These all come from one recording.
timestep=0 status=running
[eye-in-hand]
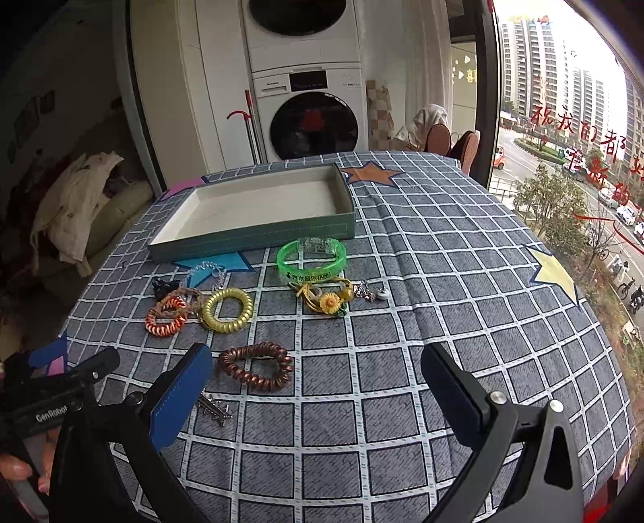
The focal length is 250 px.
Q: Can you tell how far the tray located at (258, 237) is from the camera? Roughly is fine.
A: roughly 297 mm
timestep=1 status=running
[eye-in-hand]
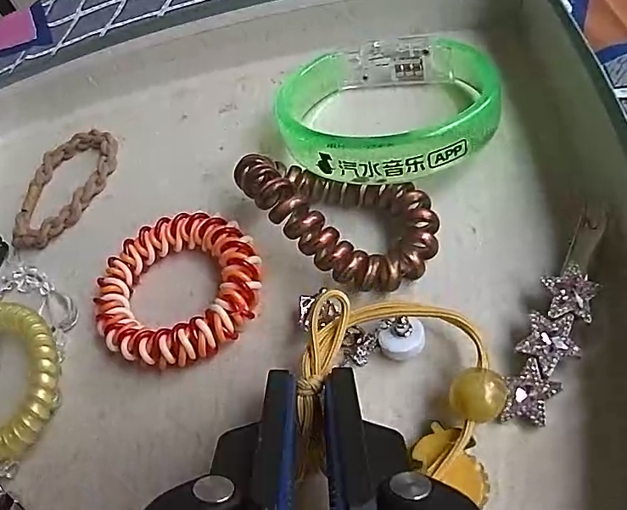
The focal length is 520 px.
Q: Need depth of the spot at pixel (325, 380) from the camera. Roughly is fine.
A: roughly 126 mm
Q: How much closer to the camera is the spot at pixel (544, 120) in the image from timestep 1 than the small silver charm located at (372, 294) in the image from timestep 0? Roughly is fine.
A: 70 mm
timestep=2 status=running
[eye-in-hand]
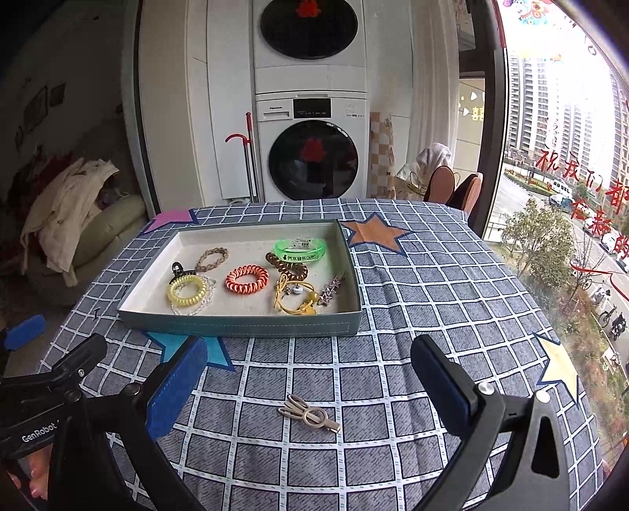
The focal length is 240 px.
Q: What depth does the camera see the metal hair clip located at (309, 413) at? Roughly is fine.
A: roughly 175 mm
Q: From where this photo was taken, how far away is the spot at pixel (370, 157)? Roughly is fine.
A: roughly 1286 mm
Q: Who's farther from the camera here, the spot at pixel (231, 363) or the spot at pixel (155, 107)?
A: the spot at pixel (155, 107)
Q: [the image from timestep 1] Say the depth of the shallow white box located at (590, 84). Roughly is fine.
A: roughly 130 mm
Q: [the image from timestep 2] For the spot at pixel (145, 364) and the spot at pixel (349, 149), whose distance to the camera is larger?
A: the spot at pixel (349, 149)
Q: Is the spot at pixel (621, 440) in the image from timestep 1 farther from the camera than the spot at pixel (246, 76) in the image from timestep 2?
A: no
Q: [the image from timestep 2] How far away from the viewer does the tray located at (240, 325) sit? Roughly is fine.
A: roughly 231 mm
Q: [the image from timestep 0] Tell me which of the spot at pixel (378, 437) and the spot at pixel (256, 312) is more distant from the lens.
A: the spot at pixel (256, 312)
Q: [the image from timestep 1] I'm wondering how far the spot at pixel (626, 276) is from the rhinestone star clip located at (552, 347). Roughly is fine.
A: roughly 27 mm
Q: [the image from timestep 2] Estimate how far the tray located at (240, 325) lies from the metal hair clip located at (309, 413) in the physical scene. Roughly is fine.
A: roughly 109 mm
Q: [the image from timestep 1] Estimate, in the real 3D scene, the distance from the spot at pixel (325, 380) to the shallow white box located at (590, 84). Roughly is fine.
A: roughly 111 mm
